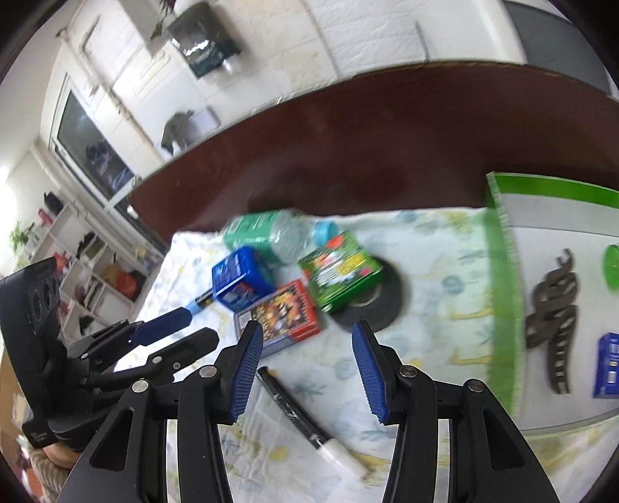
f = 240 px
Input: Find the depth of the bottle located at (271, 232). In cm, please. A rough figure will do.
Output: About 25 centimetres
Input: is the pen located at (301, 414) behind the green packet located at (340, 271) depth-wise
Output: No
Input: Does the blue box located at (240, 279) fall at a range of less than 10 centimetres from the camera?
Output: No
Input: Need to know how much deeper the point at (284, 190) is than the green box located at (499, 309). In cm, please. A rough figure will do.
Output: About 13 centimetres
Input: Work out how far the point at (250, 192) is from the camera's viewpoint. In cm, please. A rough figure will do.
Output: About 28 centimetres
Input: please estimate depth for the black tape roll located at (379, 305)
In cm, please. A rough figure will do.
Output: About 19 centimetres
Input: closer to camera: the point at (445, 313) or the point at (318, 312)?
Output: The point at (445, 313)
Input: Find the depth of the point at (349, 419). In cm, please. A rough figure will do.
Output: About 16 centimetres
